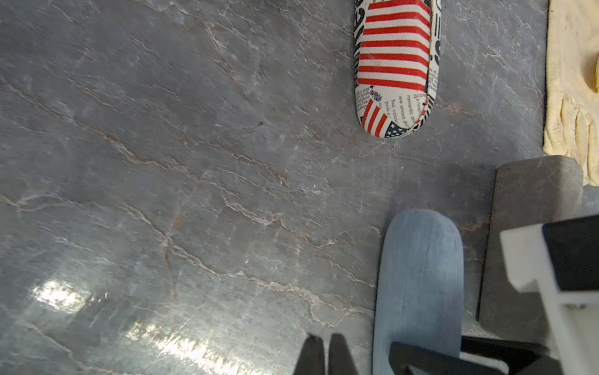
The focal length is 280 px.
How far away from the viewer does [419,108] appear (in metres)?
0.179

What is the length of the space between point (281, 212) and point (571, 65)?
0.411 metres

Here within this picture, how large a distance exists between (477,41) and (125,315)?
0.369 metres

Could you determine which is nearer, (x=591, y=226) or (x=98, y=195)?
(x=591, y=226)

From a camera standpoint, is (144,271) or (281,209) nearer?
(144,271)

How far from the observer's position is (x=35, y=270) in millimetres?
156

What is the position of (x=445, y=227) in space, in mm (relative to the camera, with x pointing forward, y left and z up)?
(198, -106, -27)

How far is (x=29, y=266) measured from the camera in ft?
0.510

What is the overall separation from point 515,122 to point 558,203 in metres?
0.114

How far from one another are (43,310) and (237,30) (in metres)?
0.188

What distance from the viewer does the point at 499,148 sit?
11.43 inches

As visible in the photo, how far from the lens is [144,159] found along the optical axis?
17.4 cm

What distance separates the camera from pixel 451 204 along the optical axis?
26.4 centimetres

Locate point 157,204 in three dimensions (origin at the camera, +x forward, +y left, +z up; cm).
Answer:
(17.6, 8.5, -1.0)

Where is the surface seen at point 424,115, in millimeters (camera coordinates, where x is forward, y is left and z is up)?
(182, -83, 44)

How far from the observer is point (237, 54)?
19.4cm

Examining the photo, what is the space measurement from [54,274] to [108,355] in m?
0.051

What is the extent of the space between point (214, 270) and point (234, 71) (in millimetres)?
124

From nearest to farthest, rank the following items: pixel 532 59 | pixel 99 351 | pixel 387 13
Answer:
1. pixel 99 351
2. pixel 387 13
3. pixel 532 59

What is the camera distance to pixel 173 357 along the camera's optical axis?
17.8cm

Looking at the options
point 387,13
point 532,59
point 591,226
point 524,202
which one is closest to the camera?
point 591,226

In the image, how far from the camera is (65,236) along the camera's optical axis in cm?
16.1

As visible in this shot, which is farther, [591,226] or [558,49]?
[558,49]
